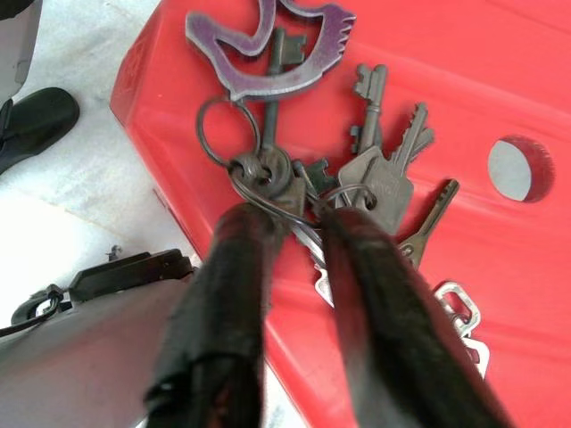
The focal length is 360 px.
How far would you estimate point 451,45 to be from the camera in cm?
13.8

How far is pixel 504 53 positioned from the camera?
14.3 centimetres

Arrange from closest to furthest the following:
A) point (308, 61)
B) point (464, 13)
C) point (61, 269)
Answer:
point (308, 61) → point (464, 13) → point (61, 269)

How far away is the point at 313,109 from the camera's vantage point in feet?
0.415

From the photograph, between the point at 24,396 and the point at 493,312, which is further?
the point at 24,396

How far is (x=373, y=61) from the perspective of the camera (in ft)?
0.430

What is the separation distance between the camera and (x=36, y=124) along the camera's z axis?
0.504m

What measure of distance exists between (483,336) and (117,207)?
0.517 meters

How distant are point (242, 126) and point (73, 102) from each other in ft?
1.702

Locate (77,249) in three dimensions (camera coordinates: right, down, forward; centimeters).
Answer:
(-30.0, 5.5, 52.6)

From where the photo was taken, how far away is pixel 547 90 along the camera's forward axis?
146 mm

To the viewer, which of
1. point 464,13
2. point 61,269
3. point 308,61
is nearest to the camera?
point 308,61

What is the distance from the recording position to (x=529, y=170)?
14.7 cm

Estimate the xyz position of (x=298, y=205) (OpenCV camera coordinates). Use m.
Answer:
(0.005, -0.002, 0.123)

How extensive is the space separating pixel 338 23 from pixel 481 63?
0.205ft

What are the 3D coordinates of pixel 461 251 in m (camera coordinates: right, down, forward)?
(0.067, 0.015, 0.134)

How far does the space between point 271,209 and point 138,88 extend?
0.061m

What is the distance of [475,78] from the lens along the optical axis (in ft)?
0.460

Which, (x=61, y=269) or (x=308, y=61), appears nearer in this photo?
(x=308, y=61)

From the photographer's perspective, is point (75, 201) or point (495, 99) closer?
point (495, 99)

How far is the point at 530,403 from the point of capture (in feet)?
0.436

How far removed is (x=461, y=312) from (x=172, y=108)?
12.6 cm

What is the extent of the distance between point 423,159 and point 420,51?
4.1cm
